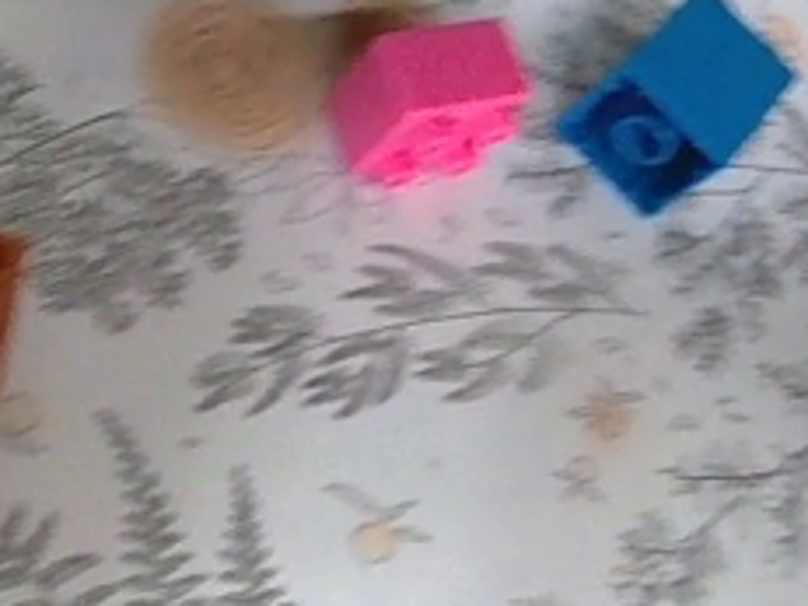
Prompt: If this photo were cut into a left photo and a right photo, which one, left or right, would the blue lego near (694, 96) mostly be missing from?
Response: Left.

Prompt: If this photo were printed as a transparency, would the blue lego near (694, 96) appear on the right or left when viewed face-up?
Response: Right.

